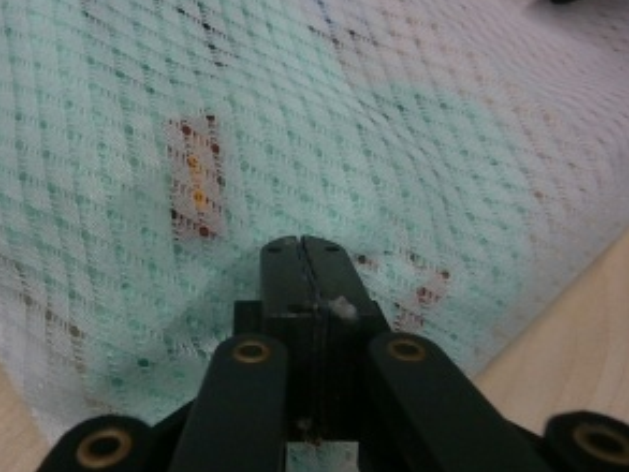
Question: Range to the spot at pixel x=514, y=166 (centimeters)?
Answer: 15.9 cm

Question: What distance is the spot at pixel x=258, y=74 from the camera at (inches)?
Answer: 6.0 in

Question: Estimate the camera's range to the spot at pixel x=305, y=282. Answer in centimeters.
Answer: 8.8 cm

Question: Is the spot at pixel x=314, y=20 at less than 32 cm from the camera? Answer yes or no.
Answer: yes

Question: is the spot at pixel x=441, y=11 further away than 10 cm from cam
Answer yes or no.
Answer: yes

